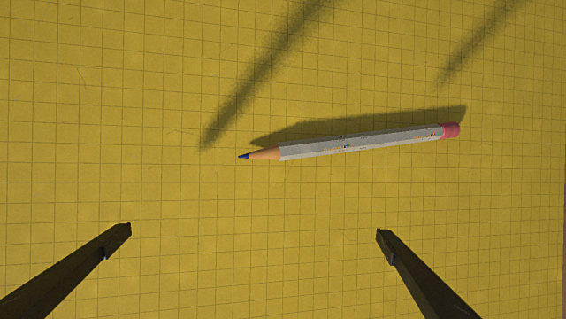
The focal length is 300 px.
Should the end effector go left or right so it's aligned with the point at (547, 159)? right
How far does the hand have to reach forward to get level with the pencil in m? approx. 0.046 meters
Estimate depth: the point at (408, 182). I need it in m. approx. 0.166 meters
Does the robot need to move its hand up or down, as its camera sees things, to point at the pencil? up
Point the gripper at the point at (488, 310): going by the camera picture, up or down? down
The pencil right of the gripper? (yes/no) yes
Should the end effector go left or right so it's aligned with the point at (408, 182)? right
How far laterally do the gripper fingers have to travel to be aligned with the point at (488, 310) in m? right: 0.135 meters
